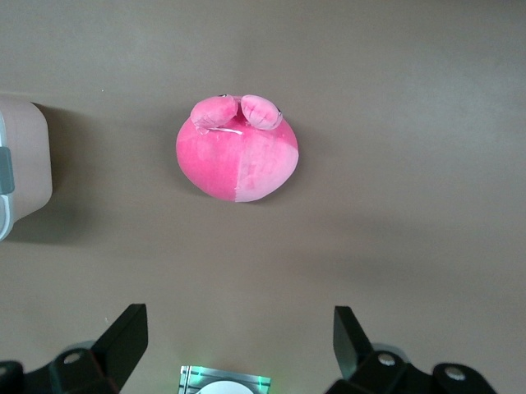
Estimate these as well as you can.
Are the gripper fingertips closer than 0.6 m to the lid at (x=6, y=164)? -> Yes
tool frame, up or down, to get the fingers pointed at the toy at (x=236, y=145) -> Up
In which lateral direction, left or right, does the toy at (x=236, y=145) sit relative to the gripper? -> Left
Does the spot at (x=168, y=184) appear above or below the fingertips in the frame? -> Above
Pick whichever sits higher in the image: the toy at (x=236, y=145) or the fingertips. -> The toy at (x=236, y=145)
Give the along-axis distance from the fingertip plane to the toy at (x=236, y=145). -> About 27.8 cm
